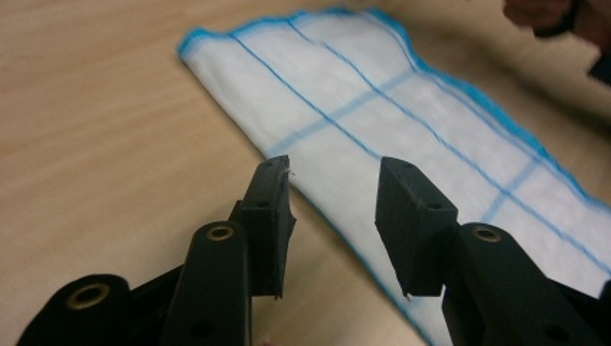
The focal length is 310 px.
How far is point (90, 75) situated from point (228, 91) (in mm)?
79

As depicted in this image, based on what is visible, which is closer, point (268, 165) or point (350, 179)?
point (268, 165)

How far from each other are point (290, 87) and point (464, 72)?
137 mm

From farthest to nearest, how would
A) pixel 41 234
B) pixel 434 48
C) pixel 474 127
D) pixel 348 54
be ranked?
pixel 434 48, pixel 348 54, pixel 474 127, pixel 41 234

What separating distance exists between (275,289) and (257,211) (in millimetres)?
20

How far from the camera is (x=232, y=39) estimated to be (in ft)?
0.702

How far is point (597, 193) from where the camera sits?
0.612 ft

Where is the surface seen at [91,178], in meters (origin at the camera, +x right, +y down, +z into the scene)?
(-0.100, 0.002, 0.145)

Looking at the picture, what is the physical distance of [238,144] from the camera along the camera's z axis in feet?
0.550

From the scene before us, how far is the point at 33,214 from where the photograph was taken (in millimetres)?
133

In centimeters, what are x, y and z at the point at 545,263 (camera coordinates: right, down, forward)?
(12.0, 4.5, 15.6)

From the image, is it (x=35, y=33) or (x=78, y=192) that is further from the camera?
(x=35, y=33)

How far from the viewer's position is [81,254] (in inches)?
4.99

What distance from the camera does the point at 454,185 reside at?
0.573ft

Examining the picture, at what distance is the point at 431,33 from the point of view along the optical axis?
0.258 metres

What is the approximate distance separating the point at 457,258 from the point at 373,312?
0.247ft

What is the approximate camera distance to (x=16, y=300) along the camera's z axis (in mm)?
115

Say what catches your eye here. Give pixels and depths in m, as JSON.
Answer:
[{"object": "cloth", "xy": [404, 108], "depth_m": 0.202}]
